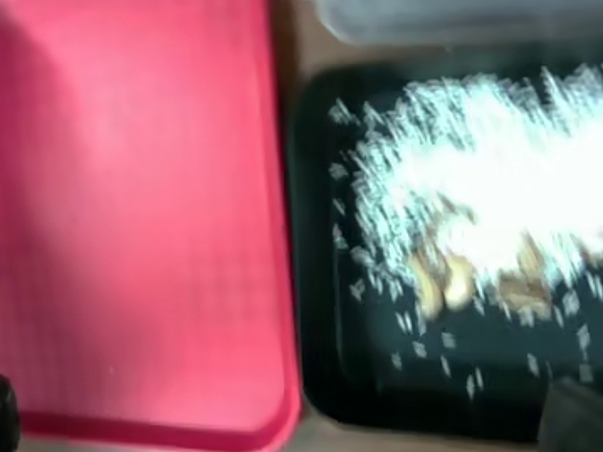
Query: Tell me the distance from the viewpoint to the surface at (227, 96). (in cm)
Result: 33.1 centimetres
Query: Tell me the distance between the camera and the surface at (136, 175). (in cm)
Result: 35.8 centimetres
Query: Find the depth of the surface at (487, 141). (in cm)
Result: 28.2 centimetres
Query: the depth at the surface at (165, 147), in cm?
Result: 34.8 centimetres
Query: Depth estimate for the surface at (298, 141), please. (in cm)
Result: 29.0 centimetres
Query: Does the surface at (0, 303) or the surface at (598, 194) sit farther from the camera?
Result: The surface at (0, 303)
